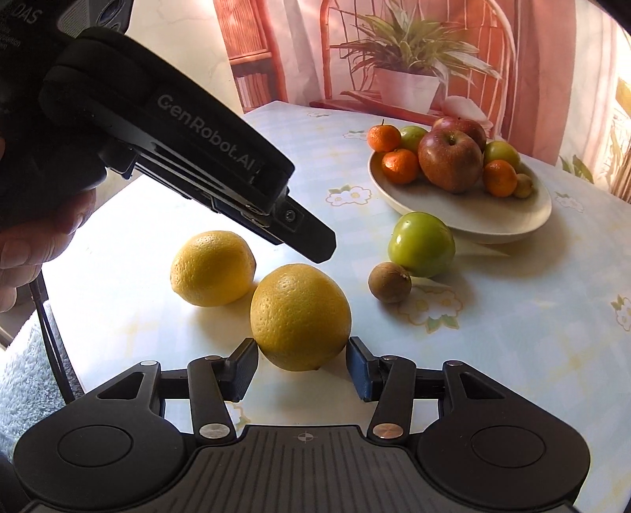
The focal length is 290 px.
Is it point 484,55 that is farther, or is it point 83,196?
point 484,55

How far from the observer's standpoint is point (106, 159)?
3.54 inches

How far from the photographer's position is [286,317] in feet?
0.395

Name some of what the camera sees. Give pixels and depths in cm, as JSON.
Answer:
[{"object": "small brown fruit", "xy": [390, 283], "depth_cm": 18.2}, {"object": "green apple", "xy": [421, 245], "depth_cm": 18.1}, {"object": "potted plant", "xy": [406, 79], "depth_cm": 46.2}, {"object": "plate", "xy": [493, 221], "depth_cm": 22.8}]

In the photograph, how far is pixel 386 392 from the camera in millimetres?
74

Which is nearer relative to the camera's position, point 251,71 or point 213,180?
point 213,180

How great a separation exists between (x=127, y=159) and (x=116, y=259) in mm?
244

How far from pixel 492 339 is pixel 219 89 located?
3.608ft

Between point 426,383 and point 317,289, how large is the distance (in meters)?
0.061

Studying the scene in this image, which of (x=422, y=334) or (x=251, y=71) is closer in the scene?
(x=422, y=334)

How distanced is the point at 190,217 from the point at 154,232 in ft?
0.155

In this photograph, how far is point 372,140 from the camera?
278 mm

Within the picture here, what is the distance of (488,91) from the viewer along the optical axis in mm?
374

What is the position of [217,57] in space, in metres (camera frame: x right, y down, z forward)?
(-0.296, -0.762, 0.792)

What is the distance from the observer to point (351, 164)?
0.334m

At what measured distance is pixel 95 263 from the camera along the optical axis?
0.963ft

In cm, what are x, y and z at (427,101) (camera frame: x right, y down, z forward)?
(24.7, -34.0, 46.6)

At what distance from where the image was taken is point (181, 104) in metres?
0.062
